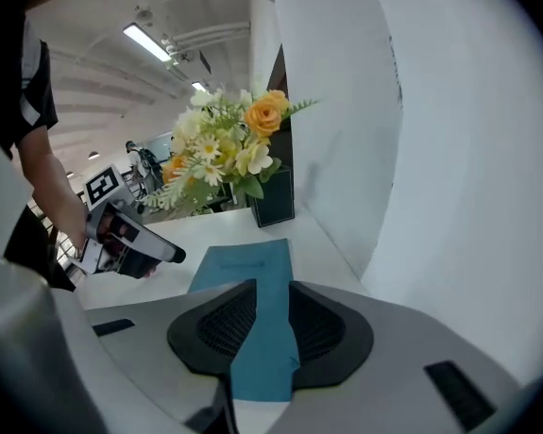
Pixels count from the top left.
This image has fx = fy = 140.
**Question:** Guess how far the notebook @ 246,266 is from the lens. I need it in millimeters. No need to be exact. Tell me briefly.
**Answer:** The depth at the notebook @ 246,266 is 210 mm.

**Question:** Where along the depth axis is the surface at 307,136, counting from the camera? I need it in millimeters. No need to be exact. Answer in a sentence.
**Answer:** The surface at 307,136 appears at a camera distance of 280 mm.

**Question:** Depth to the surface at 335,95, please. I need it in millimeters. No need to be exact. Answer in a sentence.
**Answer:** The camera sees the surface at 335,95 at a depth of 144 mm.

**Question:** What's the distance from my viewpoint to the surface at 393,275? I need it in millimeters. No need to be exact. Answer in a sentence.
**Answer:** From the viewpoint of this photo, the surface at 393,275 is 123 mm away.

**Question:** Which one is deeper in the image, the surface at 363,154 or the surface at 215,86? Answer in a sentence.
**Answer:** Between the surface at 215,86 and the surface at 363,154, the greater distance from the camera belongs to the surface at 215,86.

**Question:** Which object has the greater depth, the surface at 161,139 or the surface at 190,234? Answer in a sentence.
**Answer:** Of the surface at 161,139 and the surface at 190,234, the camera is farther from the surface at 161,139.

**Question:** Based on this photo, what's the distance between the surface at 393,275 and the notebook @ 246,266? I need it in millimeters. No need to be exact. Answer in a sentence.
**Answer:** Measured point to point, the surface at 393,275 and the notebook @ 246,266 are 193 mm apart.

